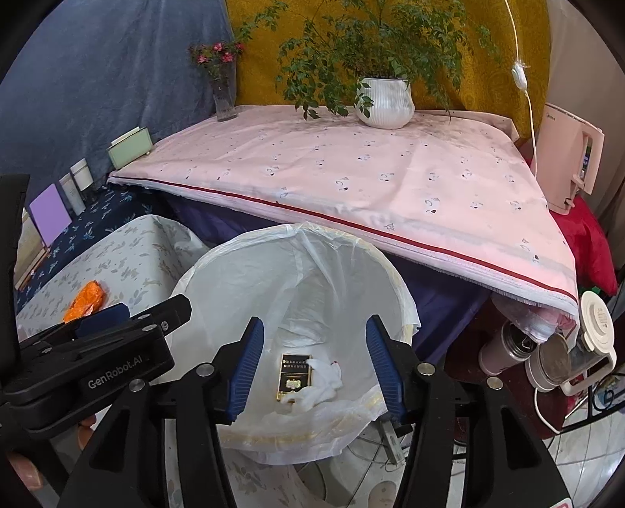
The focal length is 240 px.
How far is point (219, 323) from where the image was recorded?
30.2cm

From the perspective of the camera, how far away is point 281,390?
0.371 metres

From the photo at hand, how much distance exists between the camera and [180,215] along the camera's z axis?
31.58 inches

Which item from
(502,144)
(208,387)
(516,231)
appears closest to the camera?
(208,387)

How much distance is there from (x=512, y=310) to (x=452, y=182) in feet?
0.708

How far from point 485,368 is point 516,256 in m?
0.316

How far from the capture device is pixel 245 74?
2.919 feet

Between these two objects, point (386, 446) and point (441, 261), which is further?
point (386, 446)

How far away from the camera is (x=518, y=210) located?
0.260 metres

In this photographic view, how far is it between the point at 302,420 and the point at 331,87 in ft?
2.083

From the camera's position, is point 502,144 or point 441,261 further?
point 502,144

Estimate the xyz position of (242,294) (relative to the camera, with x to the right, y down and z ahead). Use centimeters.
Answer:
(-9.9, 5.7, 33.3)

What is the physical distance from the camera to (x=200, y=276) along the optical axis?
0.881 ft

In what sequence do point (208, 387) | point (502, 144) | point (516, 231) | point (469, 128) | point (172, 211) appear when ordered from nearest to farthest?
1. point (208, 387)
2. point (516, 231)
3. point (502, 144)
4. point (469, 128)
5. point (172, 211)

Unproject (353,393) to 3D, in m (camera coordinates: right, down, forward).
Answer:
(0.057, 0.192, 0.295)

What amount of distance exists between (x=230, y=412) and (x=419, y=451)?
55mm

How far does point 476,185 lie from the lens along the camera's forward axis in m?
0.314

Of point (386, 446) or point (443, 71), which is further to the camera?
point (386, 446)

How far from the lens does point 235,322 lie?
0.337m

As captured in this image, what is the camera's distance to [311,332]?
1.349 feet

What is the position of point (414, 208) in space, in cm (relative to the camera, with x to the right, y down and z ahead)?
(12.1, -5.5, 27.0)

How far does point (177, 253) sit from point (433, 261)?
48.0 centimetres

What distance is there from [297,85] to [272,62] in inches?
18.33
